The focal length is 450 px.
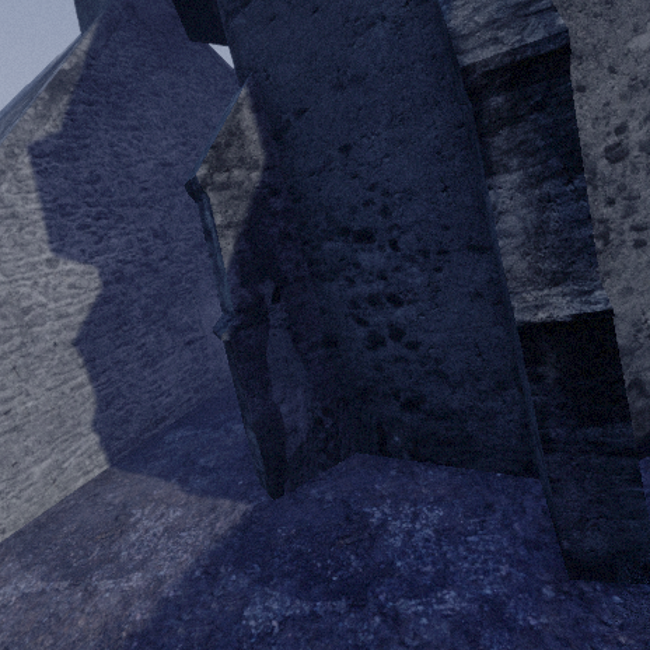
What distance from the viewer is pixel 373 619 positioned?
4004 millimetres

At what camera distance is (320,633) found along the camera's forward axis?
399 cm

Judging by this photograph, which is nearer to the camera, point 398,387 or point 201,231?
point 398,387

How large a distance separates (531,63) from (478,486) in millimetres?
4191

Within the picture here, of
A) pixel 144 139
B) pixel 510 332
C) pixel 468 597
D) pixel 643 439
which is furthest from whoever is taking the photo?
pixel 144 139

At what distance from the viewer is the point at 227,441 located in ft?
25.2

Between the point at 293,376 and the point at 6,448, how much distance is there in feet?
14.6

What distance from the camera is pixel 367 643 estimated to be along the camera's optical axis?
3821mm

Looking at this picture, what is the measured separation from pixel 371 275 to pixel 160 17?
8.51 m

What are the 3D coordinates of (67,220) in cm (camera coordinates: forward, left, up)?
(731, 445, 181)

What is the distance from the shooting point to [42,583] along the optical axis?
5356mm

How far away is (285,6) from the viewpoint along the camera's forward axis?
463cm

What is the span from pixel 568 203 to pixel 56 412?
7.50 metres

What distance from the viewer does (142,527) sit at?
5.95 meters

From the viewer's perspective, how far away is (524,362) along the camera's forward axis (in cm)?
360

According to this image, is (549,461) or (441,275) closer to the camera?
(549,461)

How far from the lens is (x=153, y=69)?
9.01m

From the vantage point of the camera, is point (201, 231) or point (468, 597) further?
point (201, 231)

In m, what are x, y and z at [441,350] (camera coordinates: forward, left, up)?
(5.18, -1.29, -0.26)

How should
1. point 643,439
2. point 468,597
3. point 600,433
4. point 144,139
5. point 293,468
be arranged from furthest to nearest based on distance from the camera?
point 144,139
point 293,468
point 643,439
point 468,597
point 600,433

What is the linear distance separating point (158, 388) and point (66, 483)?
222cm

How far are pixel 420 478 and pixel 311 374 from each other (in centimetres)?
178

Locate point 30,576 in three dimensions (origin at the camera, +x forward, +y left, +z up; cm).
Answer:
(553, 360, -303)
